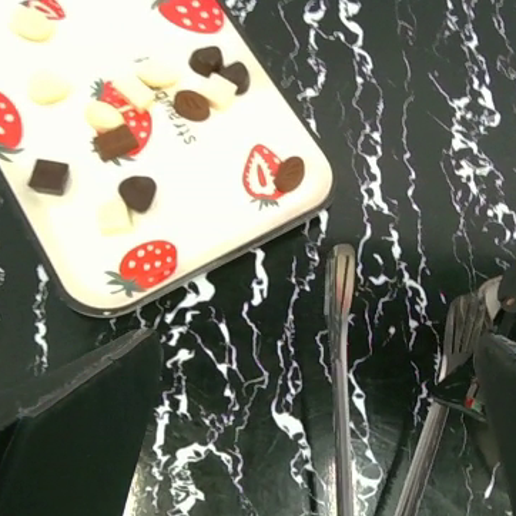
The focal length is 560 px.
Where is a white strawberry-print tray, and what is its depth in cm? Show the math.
Position in the image: (134, 3)
Edges: (3, 176), (248, 46)
Apparent size = √((248 - 3)² + (176 - 46)²) = 277 px
True size ≈ 25.9 cm
Distance from the camera = focal length × true size / apparent size = 560 × 25.9 / 277 = 52.4 cm
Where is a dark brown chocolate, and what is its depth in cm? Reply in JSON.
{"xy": [49, 177], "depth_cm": 46.9}
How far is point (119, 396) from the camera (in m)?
0.12
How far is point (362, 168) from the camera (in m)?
0.54
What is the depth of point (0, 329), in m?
0.44
